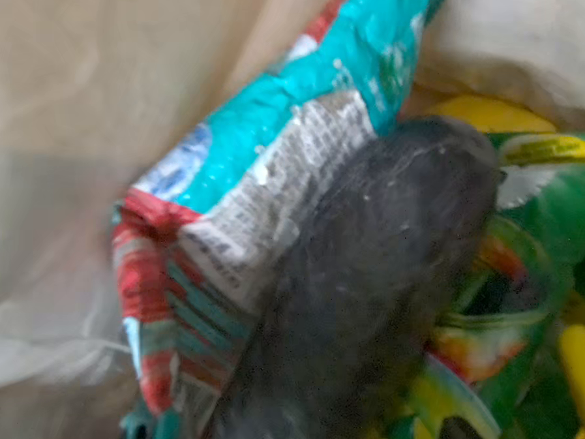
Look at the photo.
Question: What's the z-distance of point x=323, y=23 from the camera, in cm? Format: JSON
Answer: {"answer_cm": 10}

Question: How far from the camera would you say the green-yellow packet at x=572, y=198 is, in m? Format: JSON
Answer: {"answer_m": 0.10}

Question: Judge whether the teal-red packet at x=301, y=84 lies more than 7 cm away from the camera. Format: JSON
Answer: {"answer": true}

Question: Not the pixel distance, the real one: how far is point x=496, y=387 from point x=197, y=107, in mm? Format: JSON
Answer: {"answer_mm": 92}

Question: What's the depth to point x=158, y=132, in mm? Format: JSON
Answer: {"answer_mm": 97}

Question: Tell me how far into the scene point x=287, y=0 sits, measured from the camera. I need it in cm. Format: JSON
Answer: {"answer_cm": 11}

